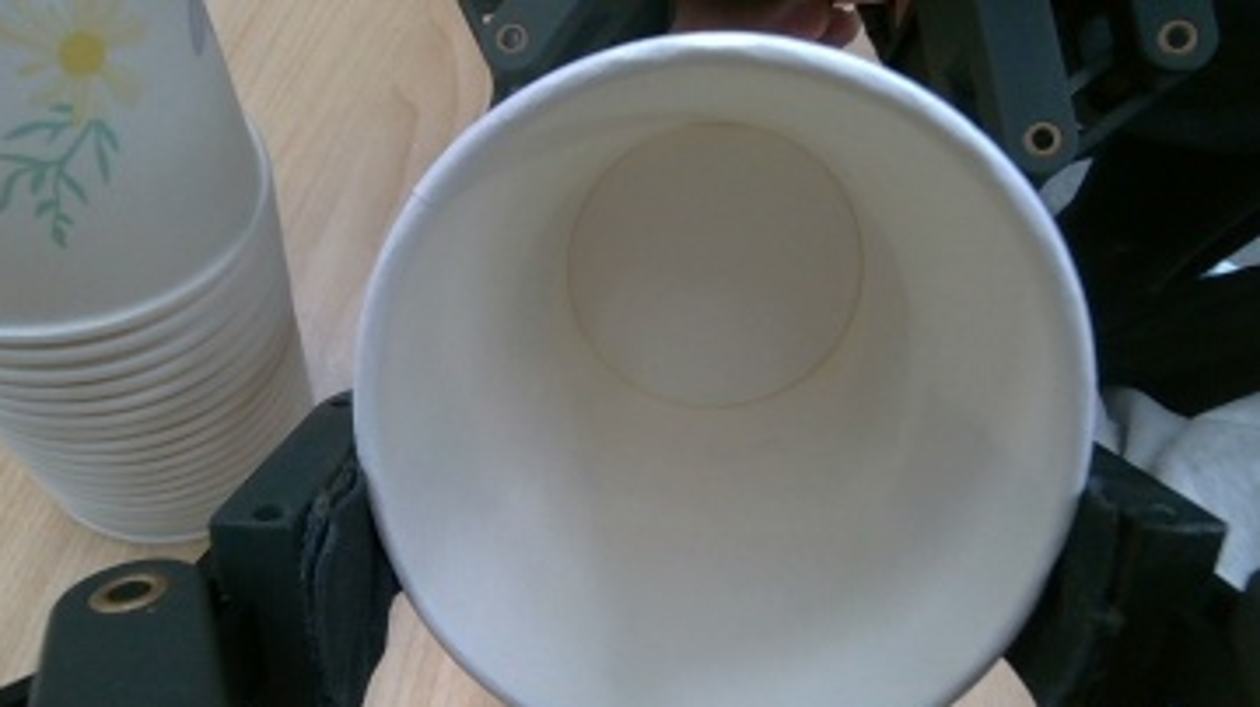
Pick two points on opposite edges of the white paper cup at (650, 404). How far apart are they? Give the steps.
Actual size ≈ 7.2 cm
Opposite edges: (358, 404), (1090, 404)
Size in pixels = 1090 − 358 = 732 px
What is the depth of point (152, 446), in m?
0.161
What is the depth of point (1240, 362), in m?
0.309
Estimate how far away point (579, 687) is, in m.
0.090
